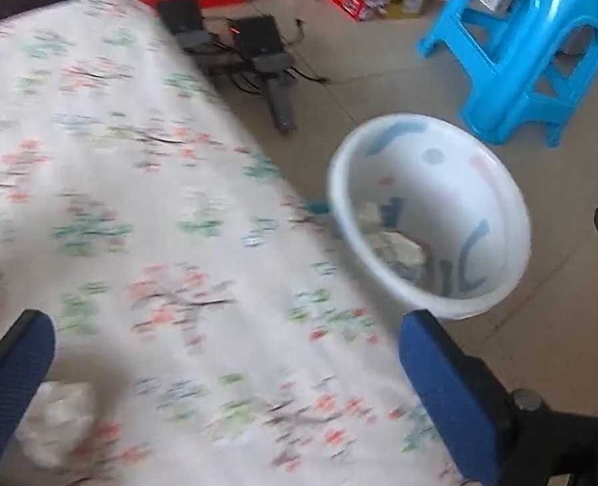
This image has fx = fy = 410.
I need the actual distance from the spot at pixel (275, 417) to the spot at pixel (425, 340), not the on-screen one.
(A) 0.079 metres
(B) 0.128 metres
B
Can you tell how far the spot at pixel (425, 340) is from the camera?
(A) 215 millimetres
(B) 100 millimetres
B
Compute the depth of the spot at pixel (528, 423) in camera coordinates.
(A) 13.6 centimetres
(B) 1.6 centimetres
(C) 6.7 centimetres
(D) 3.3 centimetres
C
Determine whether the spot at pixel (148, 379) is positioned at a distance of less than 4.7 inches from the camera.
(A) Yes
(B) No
B
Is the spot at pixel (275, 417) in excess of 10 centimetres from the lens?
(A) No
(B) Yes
B
